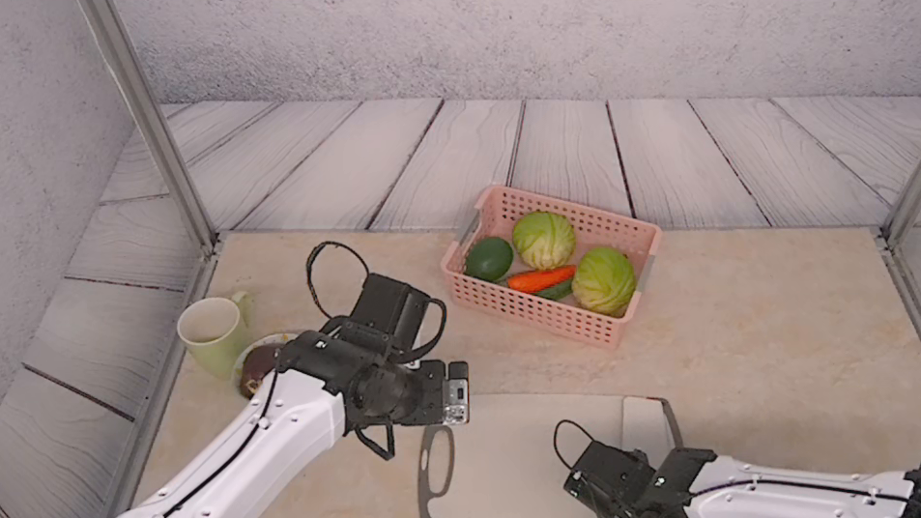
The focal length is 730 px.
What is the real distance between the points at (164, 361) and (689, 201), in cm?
88.0
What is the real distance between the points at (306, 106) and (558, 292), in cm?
46.9
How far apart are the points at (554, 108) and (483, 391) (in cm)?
43.1
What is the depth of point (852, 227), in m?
1.26
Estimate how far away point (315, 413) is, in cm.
54.8
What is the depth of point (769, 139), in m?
1.14
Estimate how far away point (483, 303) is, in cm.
110.5
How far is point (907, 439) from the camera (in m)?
0.98
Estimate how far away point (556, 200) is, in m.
1.20
